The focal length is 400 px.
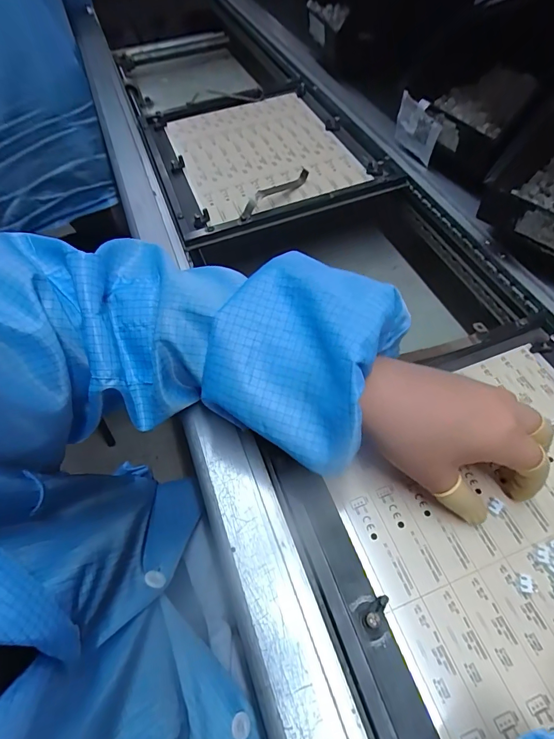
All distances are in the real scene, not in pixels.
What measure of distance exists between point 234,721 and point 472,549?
0.28 meters

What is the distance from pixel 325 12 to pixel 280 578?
79.1cm

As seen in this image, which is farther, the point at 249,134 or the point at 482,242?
the point at 249,134

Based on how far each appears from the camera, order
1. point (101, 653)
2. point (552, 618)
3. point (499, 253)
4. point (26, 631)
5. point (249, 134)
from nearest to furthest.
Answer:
point (26, 631), point (552, 618), point (101, 653), point (499, 253), point (249, 134)

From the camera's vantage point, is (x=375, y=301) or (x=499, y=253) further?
(x=499, y=253)

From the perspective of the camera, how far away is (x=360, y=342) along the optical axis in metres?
0.21

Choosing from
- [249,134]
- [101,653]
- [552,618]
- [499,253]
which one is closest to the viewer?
[552,618]

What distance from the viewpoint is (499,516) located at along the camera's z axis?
264 mm

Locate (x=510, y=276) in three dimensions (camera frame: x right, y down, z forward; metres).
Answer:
(0.225, -0.089, 0.380)

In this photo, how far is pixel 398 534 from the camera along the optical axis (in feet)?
0.87

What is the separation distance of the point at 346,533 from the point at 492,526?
0.316ft

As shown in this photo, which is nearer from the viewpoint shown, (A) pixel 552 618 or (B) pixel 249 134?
(A) pixel 552 618

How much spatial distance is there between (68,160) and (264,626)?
0.89 metres

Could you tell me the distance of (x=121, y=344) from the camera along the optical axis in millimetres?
287

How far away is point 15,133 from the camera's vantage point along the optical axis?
0.75 m

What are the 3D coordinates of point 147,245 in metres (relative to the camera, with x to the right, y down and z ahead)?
(-0.099, -0.094, 0.301)

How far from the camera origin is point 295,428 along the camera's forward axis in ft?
0.77

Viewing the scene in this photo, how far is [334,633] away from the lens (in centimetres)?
24.2

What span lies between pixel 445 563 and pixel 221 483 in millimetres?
157

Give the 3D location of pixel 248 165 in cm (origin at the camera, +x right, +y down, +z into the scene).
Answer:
(-3.7, -26.9, 51.9)

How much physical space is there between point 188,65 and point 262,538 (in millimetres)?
1182

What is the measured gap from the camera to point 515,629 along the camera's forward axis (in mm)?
232

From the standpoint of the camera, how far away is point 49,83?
0.75 meters
